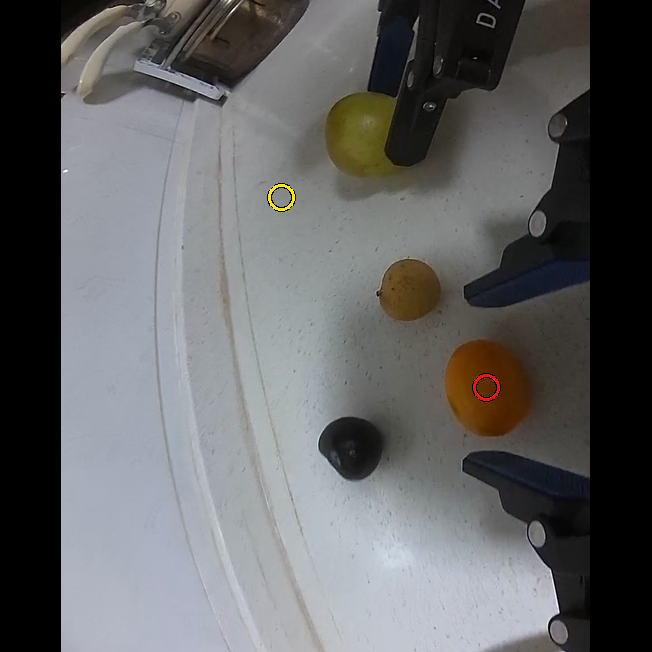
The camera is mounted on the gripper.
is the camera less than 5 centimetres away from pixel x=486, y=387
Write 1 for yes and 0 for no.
0
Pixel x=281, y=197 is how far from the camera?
approximately 26.0 centimetres
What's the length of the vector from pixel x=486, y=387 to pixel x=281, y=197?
approximately 21.8 centimetres
